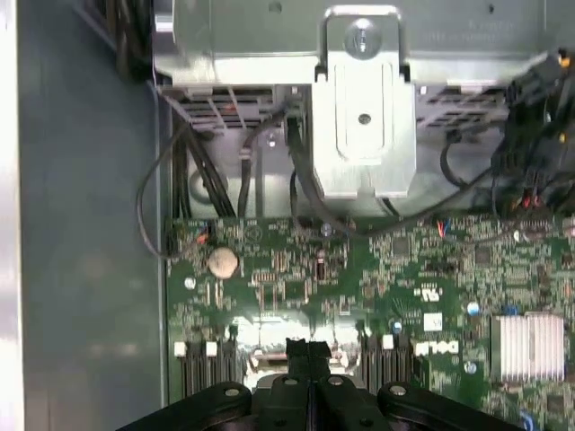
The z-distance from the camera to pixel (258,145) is 10 in.
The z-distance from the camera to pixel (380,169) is 7 in.
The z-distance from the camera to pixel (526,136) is 7 in.
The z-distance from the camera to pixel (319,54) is 7 in.
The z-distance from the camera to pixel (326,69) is 7 in.
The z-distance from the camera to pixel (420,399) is 4 in.
